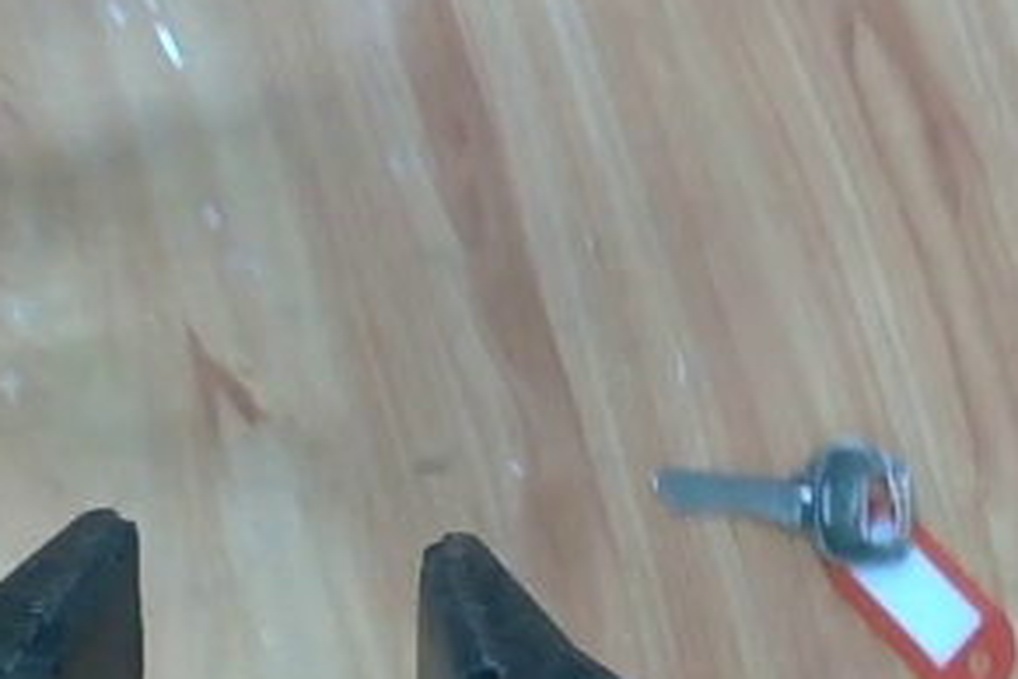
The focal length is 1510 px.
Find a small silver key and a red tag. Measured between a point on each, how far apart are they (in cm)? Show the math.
Small silver key: at (837, 502), depth ≈ 31.0 cm
Red tag: at (921, 600), depth ≈ 30.9 cm
Gap across the image ≈ 2.6 cm
Depth gap = 31.0 - 30.9 = 0.1 cm
Total distance = sqrt(gap across the image^2 + depth gap^2) = sqrt(2.6^2 + 0.1^2) = 2.6 cm
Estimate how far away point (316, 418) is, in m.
0.314
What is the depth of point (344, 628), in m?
0.309
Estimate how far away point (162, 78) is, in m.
0.321
